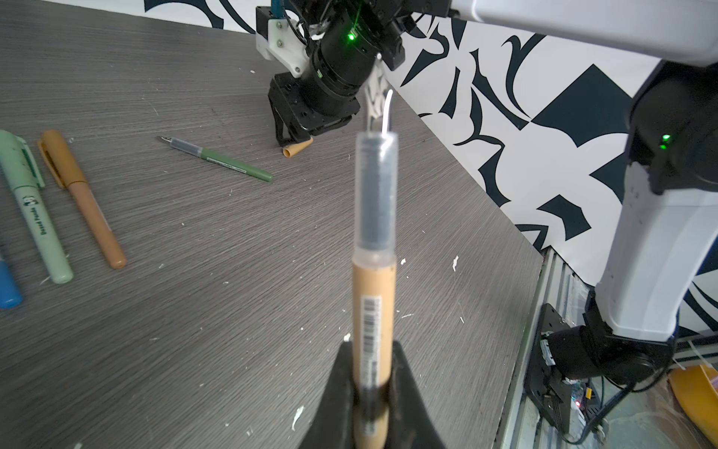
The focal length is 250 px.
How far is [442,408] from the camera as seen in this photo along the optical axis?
0.278m

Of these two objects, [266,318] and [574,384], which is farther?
[574,384]

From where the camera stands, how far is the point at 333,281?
294 mm

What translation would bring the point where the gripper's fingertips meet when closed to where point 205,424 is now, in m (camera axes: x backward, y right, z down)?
(-0.089, -0.118, 0.092)

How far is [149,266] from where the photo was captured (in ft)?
0.706

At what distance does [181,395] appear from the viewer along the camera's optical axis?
0.184 m

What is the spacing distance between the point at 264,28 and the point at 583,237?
0.741 m

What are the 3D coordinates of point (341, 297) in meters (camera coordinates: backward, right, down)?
(-0.289, -0.030, 0.089)

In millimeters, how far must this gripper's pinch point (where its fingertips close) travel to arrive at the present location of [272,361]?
170

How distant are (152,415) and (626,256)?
1.488 feet

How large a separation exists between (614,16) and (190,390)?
1.276 ft

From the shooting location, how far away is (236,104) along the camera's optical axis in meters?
0.368

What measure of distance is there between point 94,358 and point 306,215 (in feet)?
0.687

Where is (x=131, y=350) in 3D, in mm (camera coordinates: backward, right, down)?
(-184, -174, 93)

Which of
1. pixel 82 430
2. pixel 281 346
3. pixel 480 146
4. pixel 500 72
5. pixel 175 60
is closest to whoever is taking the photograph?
pixel 82 430

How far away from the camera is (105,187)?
230 mm

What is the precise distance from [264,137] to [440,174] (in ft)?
1.212

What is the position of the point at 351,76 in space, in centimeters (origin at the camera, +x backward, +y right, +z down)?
(-24.8, -1.7, -12.8)

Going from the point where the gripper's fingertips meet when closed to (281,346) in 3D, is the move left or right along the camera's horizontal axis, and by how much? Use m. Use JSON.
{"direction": "left", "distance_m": 0.080}

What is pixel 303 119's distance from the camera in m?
0.280

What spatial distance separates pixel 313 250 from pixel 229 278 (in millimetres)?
94

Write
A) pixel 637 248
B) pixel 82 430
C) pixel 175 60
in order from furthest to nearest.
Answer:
1. pixel 175 60
2. pixel 637 248
3. pixel 82 430

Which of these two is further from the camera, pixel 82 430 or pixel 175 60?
pixel 175 60

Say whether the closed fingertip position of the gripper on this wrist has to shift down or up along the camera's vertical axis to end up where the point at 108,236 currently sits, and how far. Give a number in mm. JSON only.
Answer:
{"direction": "up", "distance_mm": 34}

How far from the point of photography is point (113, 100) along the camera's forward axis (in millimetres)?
278

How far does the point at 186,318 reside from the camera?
8.23 inches
